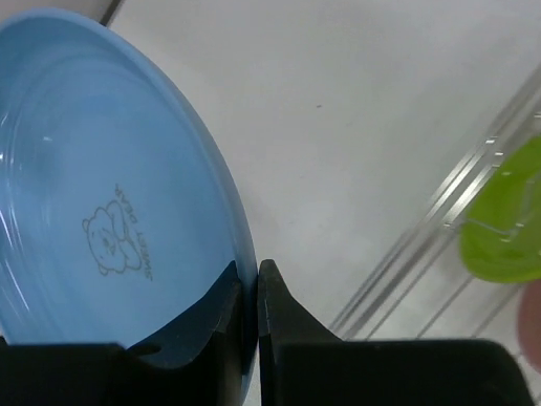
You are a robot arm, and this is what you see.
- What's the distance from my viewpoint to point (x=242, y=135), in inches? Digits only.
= 17
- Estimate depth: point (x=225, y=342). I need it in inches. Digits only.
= 3
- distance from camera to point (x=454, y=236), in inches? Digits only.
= 14
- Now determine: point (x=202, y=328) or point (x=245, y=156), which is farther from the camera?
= point (x=245, y=156)
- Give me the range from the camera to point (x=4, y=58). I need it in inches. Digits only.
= 7
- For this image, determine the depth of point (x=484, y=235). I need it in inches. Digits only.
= 12
